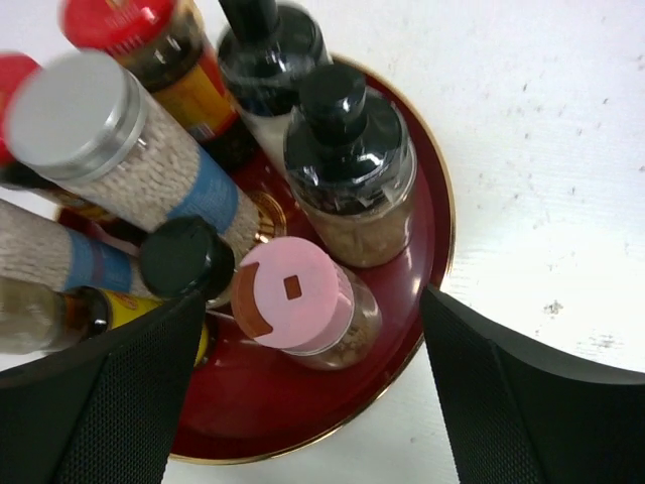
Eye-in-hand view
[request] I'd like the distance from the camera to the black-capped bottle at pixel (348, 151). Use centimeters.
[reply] It's about 16.5 cm away.
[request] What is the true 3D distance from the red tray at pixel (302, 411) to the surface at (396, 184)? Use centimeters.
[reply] Close to 15.8 cm.
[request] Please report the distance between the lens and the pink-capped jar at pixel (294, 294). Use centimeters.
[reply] Around 16.3 cm.
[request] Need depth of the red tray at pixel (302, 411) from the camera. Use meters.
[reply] About 0.251 m.
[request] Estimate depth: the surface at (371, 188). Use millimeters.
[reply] It's roughly 172 mm from the lens.
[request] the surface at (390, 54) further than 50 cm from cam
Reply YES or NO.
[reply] NO
